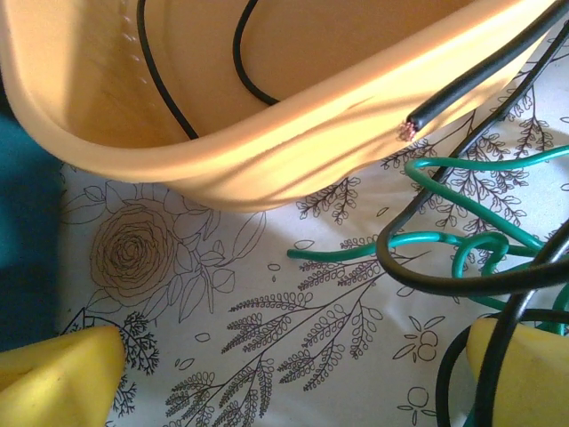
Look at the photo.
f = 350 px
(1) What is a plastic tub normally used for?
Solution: Holding or carrying things
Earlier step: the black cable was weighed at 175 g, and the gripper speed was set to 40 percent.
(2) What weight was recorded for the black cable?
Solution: The black cable was recorded at 175 g.
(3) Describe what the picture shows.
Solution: An orange plastic tub sits on a white surface printed with flowers and leaves, with black and green cables around it and yellow gripper fingers at the bottom edges.
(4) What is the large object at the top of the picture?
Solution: It is an orange plastic tub.
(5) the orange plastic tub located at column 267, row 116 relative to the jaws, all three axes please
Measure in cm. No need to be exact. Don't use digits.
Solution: One centimetre left, six centimetres up and one centimetre back.
